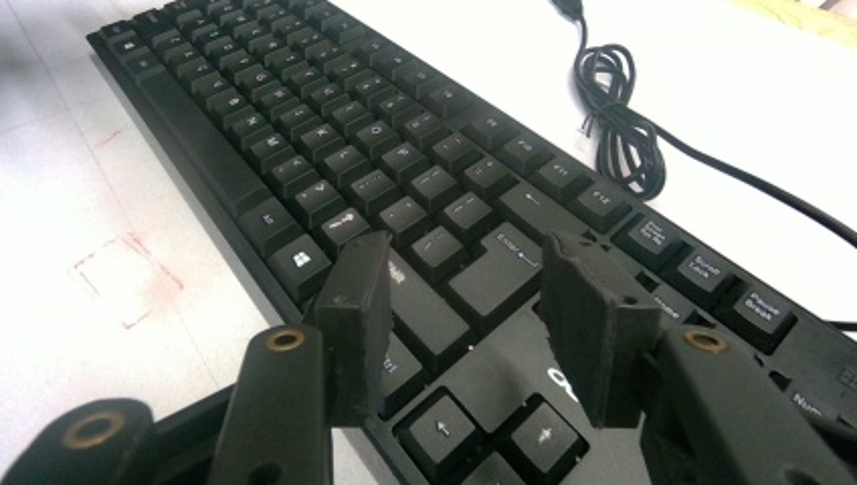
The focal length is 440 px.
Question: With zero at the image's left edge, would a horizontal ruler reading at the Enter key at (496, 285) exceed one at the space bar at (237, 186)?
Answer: Yes

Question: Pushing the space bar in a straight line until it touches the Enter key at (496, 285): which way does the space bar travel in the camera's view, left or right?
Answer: Right

